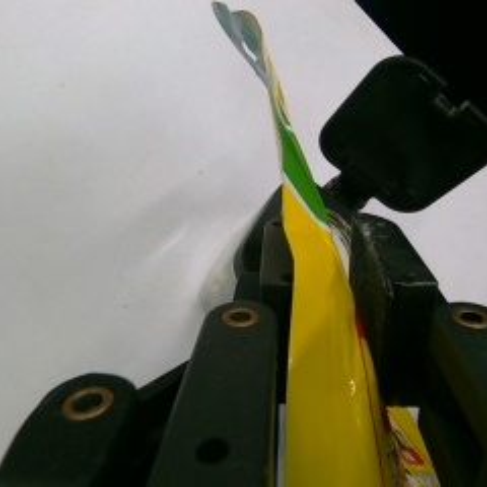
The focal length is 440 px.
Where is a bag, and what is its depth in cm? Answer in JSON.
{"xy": [321, 335], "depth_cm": 8.4}
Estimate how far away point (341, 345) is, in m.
0.08
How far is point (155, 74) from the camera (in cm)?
32.7
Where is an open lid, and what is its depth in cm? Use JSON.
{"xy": [406, 130], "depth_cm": 21.9}
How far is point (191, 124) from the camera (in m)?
0.33
